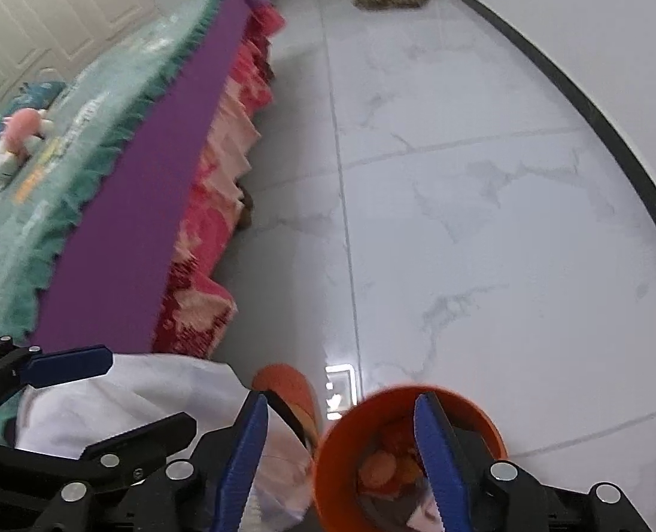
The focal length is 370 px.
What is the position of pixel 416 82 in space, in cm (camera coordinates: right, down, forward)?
(29.4, -63.9, 113.5)

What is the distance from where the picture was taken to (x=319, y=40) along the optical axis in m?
1.563

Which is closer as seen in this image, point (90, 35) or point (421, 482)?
point (421, 482)

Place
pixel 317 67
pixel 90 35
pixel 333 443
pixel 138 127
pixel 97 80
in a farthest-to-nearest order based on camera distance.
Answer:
1. pixel 90 35
2. pixel 317 67
3. pixel 97 80
4. pixel 138 127
5. pixel 333 443

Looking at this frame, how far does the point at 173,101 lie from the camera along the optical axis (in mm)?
599

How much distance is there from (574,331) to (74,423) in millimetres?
776

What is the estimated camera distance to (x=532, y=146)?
85.5 centimetres

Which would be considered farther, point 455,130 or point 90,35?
point 90,35

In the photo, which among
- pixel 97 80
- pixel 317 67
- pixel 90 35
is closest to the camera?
pixel 97 80

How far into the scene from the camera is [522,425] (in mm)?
546

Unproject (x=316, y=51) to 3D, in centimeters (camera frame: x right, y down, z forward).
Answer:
(-5.5, -99.6, 149.8)

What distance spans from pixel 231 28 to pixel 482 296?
101.1 centimetres

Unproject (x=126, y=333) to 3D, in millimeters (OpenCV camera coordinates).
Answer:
(-251, 78, 406)

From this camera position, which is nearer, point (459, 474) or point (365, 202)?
point (459, 474)

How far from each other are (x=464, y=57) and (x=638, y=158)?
0.758 metres

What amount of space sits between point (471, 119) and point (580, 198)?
39.7cm

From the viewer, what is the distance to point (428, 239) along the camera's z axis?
0.797 m

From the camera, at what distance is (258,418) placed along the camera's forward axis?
0.103m

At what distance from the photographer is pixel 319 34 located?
1.612 metres

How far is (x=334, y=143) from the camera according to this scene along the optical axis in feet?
3.491

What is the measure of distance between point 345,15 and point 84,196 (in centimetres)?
189.3

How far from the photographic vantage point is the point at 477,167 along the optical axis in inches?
34.03

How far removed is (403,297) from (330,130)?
62.6 centimetres
